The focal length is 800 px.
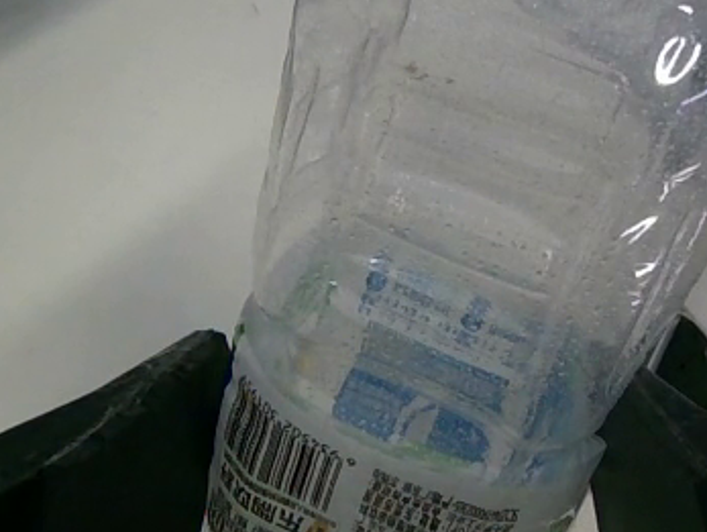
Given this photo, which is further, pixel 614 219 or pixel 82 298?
pixel 82 298

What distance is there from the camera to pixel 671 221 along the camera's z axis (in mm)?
94

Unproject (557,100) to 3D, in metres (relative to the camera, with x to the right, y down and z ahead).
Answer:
(0.024, -0.020, 0.093)

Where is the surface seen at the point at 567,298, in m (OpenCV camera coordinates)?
(0.028, 0.004, 0.102)

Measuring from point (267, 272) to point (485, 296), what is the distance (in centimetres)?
3.3

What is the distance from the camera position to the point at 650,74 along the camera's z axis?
8.8 centimetres

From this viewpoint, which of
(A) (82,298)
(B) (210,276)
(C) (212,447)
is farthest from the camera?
(B) (210,276)

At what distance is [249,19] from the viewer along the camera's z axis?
0.54m

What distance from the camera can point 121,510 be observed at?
10.0cm

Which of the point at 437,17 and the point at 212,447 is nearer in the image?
the point at 437,17

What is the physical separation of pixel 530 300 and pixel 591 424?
2.2cm

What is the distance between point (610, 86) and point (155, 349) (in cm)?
38.2

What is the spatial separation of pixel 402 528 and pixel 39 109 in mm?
401

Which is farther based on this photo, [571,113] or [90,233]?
[90,233]

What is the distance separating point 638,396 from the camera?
0.357ft

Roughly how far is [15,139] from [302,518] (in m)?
0.38

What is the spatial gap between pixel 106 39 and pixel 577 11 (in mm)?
439

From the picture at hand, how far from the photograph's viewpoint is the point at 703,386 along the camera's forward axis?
2.033 ft

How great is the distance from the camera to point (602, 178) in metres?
0.09

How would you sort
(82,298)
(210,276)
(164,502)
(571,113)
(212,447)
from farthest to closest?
1. (210,276)
2. (82,298)
3. (212,447)
4. (164,502)
5. (571,113)

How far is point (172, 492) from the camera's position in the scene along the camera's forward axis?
4.66 inches

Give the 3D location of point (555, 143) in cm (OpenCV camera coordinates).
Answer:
(2.5, -1.5, 9.6)

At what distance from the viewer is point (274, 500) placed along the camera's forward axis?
11.3 cm
